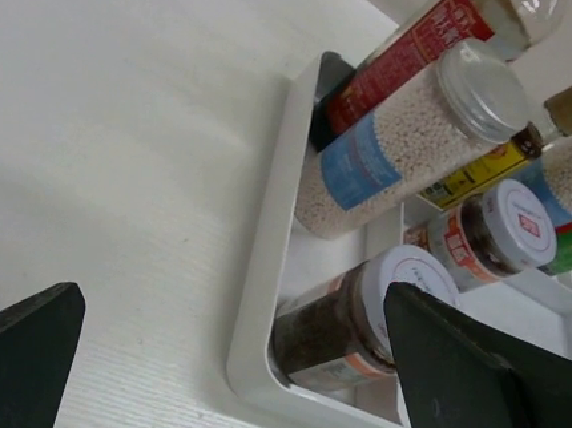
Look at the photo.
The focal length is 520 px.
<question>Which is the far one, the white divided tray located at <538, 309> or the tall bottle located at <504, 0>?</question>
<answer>The white divided tray is further.</answer>
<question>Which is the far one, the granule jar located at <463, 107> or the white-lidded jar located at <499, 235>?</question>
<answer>The white-lidded jar is further.</answer>
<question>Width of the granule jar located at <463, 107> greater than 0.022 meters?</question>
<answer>yes</answer>
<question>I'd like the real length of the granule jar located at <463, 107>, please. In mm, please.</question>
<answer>Around 156 millimeters long.</answer>
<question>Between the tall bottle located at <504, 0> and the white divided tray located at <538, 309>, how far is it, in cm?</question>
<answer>Straight line: 31 centimeters.</answer>
